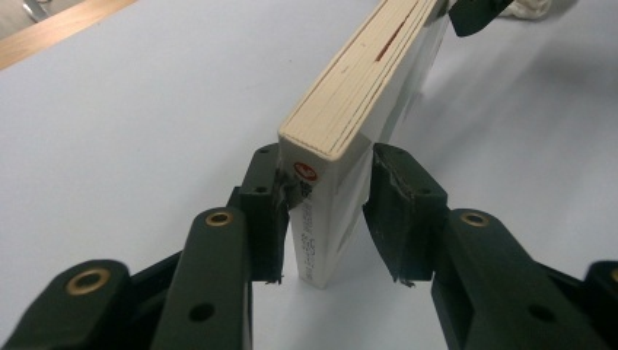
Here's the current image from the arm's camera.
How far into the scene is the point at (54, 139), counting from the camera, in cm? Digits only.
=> 24.3
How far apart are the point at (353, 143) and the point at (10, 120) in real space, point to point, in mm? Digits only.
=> 308
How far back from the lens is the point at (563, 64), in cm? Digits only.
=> 27.1
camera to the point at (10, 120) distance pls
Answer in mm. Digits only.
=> 255
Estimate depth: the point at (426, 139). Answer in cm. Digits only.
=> 23.3
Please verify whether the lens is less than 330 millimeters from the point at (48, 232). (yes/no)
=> yes
